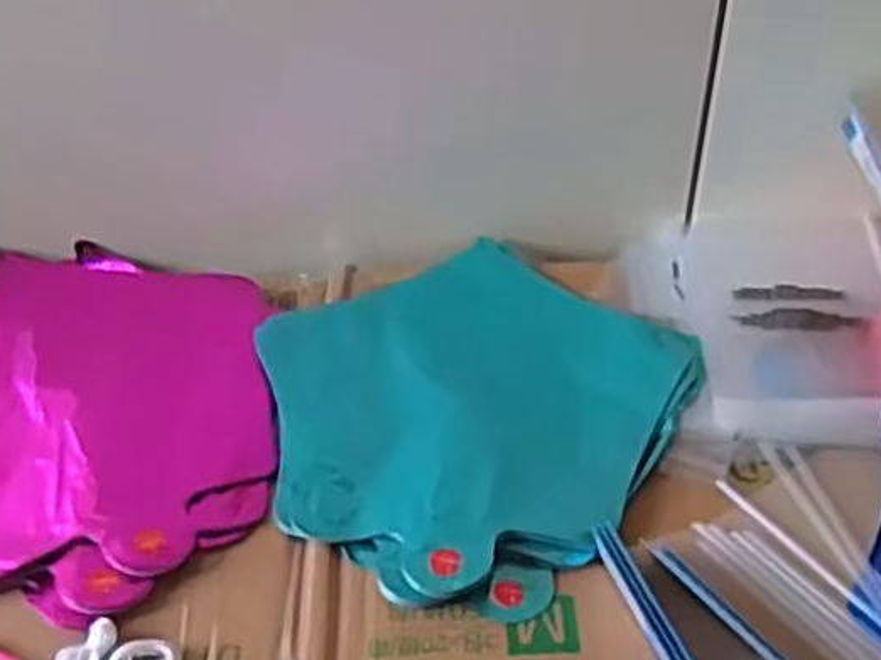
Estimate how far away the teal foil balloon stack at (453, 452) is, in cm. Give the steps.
Endpoints: (258, 361), (704, 361)
True size: about 24.2 cm
Size in pixels = 704 - 258 = 446 px
Focal length: about 1100 px
Depth = focal length * true size / size in pixels = 1100 * 24.2 / 446 = 59.7 cm
